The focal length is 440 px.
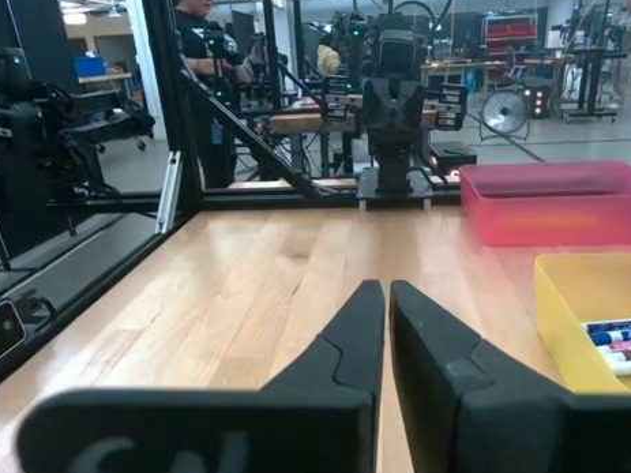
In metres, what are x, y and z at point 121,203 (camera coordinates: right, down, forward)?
(-0.383, -0.065, 0.888)

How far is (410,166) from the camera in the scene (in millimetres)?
773

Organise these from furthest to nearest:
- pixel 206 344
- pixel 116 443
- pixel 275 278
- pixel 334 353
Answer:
pixel 275 278
pixel 206 344
pixel 334 353
pixel 116 443

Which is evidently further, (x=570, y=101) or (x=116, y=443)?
(x=570, y=101)

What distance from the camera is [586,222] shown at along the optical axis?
21.08 inches

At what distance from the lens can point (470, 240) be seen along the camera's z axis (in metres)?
0.576

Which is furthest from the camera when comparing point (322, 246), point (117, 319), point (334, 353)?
point (322, 246)

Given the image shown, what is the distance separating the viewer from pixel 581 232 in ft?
1.774

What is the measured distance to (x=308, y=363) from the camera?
0.219ft

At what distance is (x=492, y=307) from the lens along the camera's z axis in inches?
16.44

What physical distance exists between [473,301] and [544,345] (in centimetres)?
8.5

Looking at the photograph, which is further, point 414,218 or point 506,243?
point 414,218

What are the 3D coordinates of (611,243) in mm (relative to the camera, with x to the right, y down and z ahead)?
(377, 9, 538)

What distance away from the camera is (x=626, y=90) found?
14.446 ft

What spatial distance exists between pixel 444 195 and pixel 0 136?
28.46 inches

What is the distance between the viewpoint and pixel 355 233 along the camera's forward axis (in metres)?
0.635

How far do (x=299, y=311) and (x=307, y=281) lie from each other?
6.2 centimetres

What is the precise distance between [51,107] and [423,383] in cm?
96.1

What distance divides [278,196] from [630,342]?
58.3 cm

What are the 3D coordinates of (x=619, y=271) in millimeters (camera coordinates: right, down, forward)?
(270, 32, 374)

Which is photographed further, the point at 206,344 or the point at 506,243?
the point at 506,243

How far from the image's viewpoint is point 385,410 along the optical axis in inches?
12.06

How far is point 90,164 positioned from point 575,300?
2.924 ft
